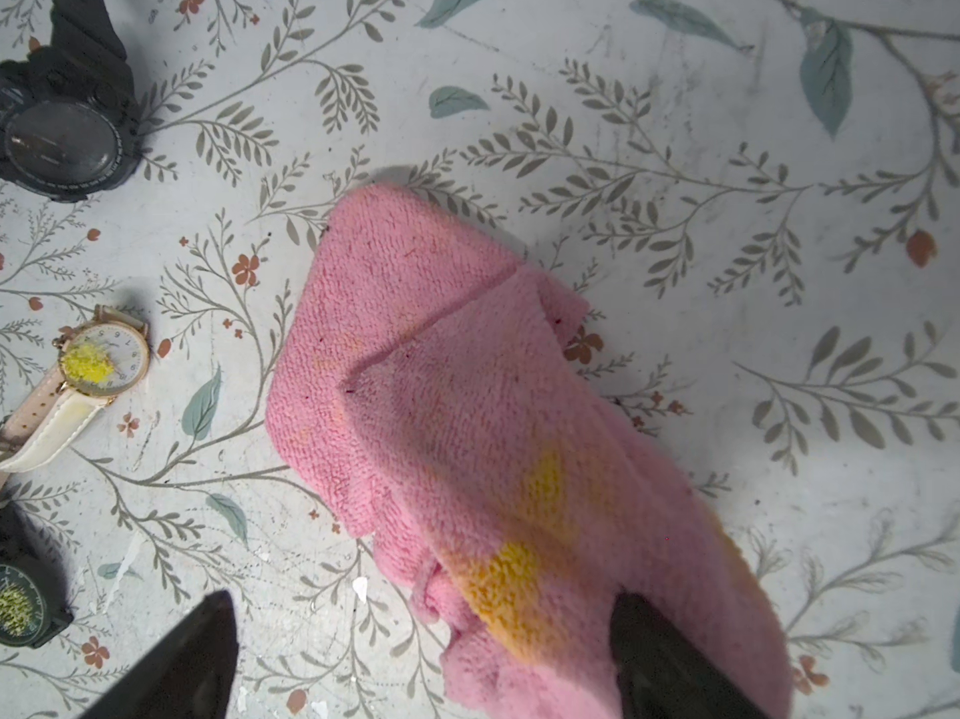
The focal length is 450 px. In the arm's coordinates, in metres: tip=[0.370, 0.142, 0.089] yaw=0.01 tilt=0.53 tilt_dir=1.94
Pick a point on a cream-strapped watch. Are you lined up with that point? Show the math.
Cream-strapped watch: at (105, 354)
Going straight down, the gripper lands at: (474, 509)
Error right in the picture: about -0.153 m
Error up in the picture: about 0.056 m
Picture right, in the arm's axes = (cos(yaw), sin(yaw)) = (cos(0.01), sin(0.01)) = (1.000, 0.010)
Picture up, in the arm's axes = (-sin(yaw), cos(yaw)) = (-0.010, 1.000)
Move = error right * picture right + error up * picture up = -0.153 * (1.000, 0.010) + 0.056 * (-0.010, 1.000) = (-0.154, 0.054) m
New position = tip + move = (0.370, 0.142) + (-0.154, 0.054) = (0.216, 0.196) m
Length of the move = sqrt((-0.154)^2 + 0.054^2) = 0.163 m
Lined up (within 0.02 m)? 0.163 >= 0.02, so no
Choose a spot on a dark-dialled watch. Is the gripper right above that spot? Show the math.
Dark-dialled watch: at (43, 125)
Going straight down, the gripper lands at: (474, 509)
Error right in the picture: about -0.158 m
Error up in the picture: about 0.134 m
Picture right, in the arm's axes = (cos(yaw), sin(yaw)) = (cos(0.01), sin(0.01)) = (1.000, 0.010)
Picture up, in the arm's axes = (-sin(yaw), cos(yaw)) = (-0.010, 1.000)
Move = error right * picture right + error up * picture up = -0.158 * (1.000, 0.010) + 0.134 * (-0.010, 1.000) = (-0.159, 0.132) m
New position = tip + move = (0.370, 0.142) + (-0.159, 0.132) = (0.211, 0.274) m
Length of the move = sqrt((-0.159)^2 + 0.132^2) = 0.207 m
Lined up (within 0.02 m)? 0.207 >= 0.02, so no
